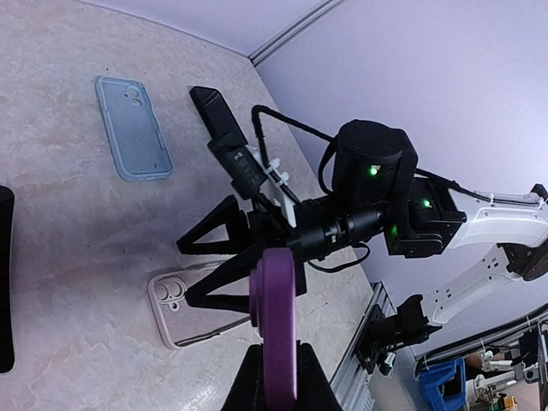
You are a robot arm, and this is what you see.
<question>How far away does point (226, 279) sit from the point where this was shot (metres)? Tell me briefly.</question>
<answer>Maybe 0.226 meters.</answer>
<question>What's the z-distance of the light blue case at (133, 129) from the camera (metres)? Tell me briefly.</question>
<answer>Estimated at 0.332 meters.</answer>
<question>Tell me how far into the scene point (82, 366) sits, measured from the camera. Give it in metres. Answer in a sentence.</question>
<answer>It's roughly 0.181 meters from the lens.</answer>
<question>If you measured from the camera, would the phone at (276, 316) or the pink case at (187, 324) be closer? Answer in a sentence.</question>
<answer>I'd say the phone.</answer>
